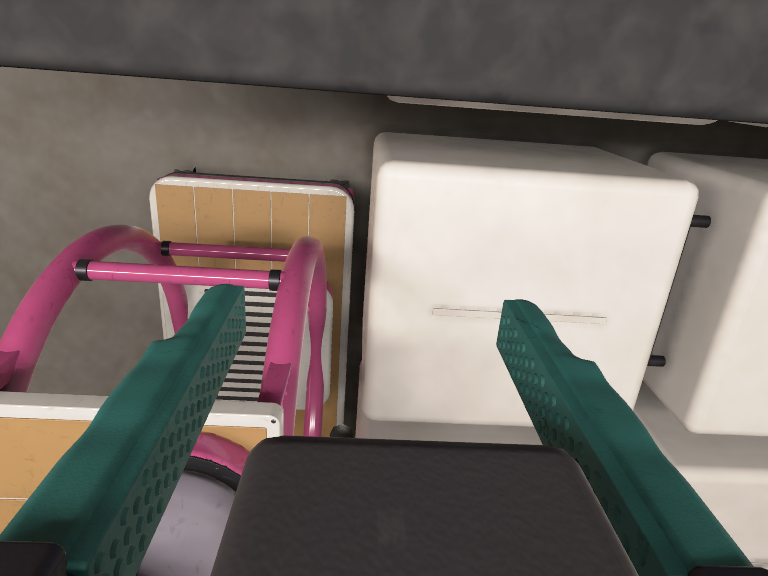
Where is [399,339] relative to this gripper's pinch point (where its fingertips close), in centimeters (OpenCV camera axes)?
(3.5, 9.8, 91.9)

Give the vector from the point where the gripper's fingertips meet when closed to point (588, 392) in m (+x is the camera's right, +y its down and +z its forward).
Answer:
(0.049, 0.014, -0.051)

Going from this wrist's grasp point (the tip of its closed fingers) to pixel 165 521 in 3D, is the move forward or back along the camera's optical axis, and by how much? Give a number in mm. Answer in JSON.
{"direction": "forward", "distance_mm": 309}

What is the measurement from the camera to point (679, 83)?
0.520 m

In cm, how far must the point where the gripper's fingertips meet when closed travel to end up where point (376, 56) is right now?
40.6

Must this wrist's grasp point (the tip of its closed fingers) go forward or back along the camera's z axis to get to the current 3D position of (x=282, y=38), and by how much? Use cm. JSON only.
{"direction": "forward", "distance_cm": 32.5}

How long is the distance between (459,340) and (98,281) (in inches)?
43.53

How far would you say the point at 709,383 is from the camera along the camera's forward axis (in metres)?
1.160

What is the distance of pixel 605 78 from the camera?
1.693ft

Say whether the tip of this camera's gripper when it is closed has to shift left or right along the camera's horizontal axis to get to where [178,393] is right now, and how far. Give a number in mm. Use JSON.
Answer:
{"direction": "left", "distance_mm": 39}

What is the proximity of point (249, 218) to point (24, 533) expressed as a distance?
4.163 ft

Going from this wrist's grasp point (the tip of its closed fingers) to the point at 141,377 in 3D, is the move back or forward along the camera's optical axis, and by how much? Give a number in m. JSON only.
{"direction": "back", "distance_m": 0.057}

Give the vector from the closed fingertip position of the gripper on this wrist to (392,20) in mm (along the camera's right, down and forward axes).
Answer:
(11, -259, 322)

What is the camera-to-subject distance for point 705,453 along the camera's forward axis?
1.323 meters

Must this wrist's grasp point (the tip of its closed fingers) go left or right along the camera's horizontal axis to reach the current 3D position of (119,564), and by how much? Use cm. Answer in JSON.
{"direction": "left", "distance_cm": 3.7}

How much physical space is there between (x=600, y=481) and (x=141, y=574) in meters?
0.482

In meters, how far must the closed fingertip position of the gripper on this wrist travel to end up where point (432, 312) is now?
0.898

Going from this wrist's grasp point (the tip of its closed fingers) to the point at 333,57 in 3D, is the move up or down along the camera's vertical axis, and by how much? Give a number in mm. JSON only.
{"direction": "up", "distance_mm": 229}

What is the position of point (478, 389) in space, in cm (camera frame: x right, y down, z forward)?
(20.5, 22.0, 114.1)

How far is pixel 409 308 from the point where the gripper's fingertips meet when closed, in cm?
89.4
